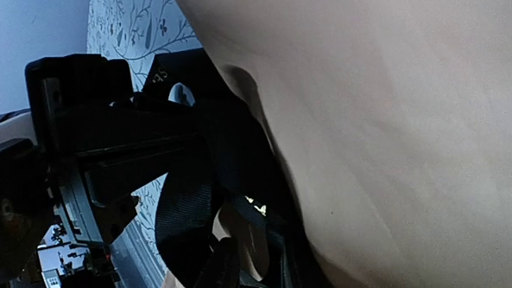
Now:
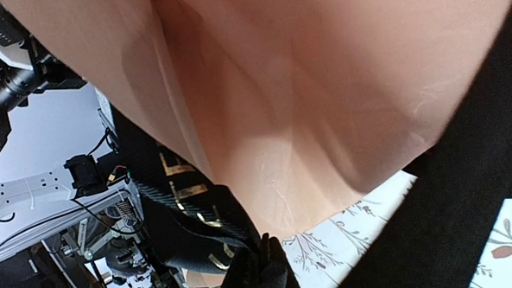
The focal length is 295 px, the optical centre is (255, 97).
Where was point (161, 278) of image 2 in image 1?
[95, 262]
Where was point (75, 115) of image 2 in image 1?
hidden
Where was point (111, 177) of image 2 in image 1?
hidden
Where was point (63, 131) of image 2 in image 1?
hidden
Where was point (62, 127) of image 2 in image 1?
hidden
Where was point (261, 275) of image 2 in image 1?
on the gripper
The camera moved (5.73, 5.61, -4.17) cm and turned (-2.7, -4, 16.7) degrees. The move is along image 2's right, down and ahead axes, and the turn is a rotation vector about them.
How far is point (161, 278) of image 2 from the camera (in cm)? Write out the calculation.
Same point in image 1: (95, 262)
Lens distortion: too large to triangulate
Estimated depth ~ 284.8 cm
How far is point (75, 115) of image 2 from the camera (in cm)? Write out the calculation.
Same point in image 1: hidden, so can't triangulate
Estimated depth ~ 71.6 cm
